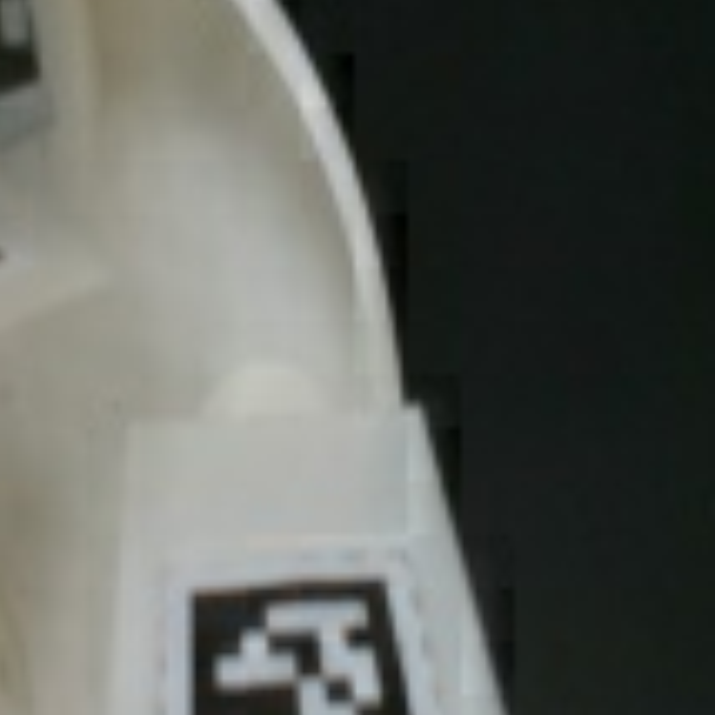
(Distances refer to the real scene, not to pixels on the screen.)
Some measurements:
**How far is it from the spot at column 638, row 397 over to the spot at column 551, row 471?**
1.5 cm

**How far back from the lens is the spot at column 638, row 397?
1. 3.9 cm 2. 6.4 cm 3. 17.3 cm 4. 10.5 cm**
3.

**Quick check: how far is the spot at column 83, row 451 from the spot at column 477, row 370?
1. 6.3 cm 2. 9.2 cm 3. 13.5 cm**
1.

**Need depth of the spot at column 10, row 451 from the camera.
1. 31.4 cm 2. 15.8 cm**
2.

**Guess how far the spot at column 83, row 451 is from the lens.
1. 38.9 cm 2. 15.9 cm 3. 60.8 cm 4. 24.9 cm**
2.

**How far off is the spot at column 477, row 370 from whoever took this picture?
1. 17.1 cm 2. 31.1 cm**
1.

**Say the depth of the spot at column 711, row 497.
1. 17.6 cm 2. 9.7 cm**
1.

